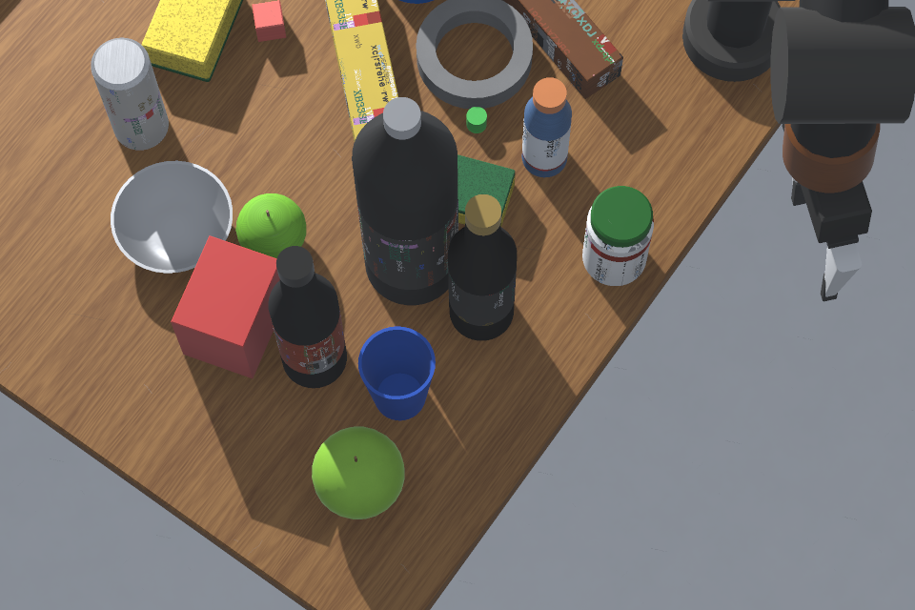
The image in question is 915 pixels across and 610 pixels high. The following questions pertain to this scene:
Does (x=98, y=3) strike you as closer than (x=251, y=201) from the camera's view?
No

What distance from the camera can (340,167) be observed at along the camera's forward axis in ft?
6.387

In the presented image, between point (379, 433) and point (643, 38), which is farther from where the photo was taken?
point (643, 38)

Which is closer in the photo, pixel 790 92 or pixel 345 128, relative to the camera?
pixel 790 92

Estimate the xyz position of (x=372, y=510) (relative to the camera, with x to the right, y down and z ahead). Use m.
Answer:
(-0.074, 0.179, 1.776)

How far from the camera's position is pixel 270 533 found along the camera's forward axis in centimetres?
181.9

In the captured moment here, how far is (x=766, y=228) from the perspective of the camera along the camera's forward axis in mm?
2930

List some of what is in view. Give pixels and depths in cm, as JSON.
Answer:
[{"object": "bottle", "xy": [481, 273], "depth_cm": 174.1}]

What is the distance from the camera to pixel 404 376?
6.126 ft

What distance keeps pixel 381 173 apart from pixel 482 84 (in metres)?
0.317

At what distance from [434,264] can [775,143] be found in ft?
4.179

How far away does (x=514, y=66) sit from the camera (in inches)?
77.07

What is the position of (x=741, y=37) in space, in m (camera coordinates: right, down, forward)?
(0.268, -0.253, 1.931)

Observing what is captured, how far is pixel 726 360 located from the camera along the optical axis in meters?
2.859

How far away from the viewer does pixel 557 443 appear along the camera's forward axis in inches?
110.90

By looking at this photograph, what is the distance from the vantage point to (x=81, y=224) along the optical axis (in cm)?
192.7

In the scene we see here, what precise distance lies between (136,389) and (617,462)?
1.079 metres

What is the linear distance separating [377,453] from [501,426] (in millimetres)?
138
